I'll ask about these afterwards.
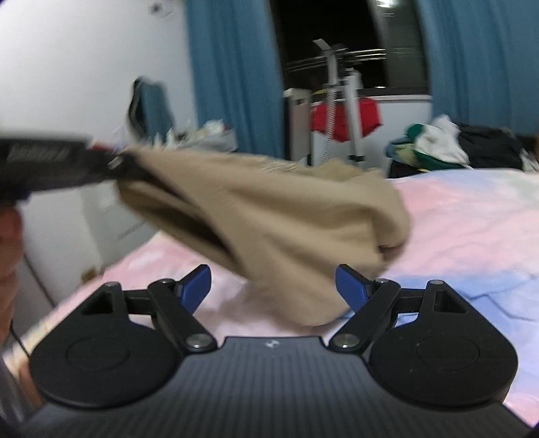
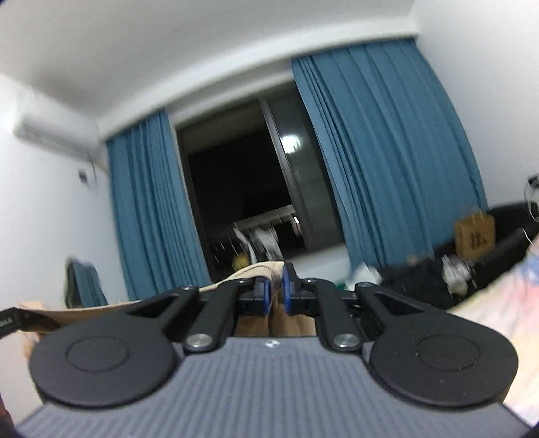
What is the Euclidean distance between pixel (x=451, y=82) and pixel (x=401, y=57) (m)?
0.512 meters
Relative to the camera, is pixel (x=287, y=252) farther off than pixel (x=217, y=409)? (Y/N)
Y
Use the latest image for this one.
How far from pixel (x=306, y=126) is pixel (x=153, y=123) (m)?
1.376 meters
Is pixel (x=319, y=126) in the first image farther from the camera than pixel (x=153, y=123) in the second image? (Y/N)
N
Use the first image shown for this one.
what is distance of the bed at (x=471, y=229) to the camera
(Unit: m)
0.317 meters
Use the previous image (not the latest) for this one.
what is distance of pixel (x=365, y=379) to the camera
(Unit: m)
0.044 meters
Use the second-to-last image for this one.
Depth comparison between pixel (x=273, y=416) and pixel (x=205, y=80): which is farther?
pixel (x=205, y=80)
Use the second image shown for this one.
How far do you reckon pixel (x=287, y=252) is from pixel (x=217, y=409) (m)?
2.003 meters
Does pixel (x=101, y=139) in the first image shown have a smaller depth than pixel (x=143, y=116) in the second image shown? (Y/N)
Y
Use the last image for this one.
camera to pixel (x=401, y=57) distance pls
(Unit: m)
1.739 meters
